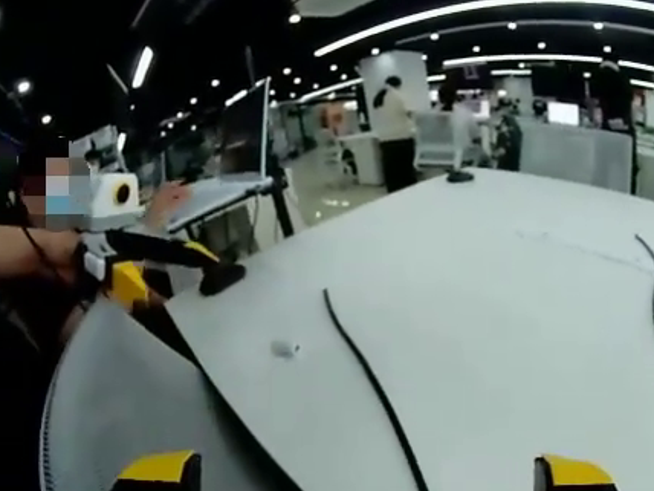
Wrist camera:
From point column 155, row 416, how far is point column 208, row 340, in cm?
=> 20.9 centimeters
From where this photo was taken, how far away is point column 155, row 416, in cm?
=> 23.7 centimeters
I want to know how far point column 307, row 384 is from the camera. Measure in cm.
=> 32.2 centimeters
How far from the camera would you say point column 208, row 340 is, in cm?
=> 44.5 centimeters
